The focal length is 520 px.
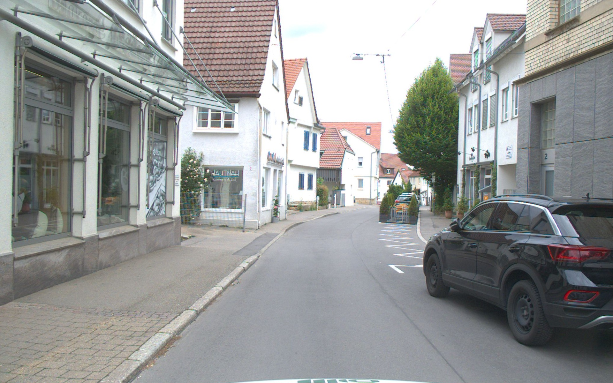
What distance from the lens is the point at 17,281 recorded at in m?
6.41

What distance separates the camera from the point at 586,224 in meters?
5.00

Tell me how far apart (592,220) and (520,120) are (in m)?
7.70

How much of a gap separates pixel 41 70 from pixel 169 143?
18.8 feet

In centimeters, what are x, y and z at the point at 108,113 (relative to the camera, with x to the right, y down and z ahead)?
(-343, -121, 869)

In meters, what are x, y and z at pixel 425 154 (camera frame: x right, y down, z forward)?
(7.57, -2.14, 34.13)

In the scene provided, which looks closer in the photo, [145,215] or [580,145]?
[580,145]

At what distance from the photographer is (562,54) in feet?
35.8

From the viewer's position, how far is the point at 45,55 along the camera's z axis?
670cm

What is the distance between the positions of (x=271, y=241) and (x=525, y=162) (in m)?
7.90

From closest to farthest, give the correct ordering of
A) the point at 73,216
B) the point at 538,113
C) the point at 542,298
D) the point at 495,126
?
the point at 542,298
the point at 73,216
the point at 538,113
the point at 495,126

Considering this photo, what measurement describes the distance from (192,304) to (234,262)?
13.5 ft

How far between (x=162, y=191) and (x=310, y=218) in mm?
17005

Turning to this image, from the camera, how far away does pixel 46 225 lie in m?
7.64

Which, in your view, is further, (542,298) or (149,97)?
(149,97)

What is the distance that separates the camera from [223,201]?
21.0m

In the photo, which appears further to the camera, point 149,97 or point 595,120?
point 149,97

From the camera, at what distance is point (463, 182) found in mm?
31248

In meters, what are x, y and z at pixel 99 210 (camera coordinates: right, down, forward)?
(-3.60, 0.35, 8.75)

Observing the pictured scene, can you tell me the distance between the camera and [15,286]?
20.8 feet

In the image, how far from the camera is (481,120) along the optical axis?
28192mm

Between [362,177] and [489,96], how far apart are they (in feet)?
151

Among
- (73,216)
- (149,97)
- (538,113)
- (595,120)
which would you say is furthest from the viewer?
(538,113)
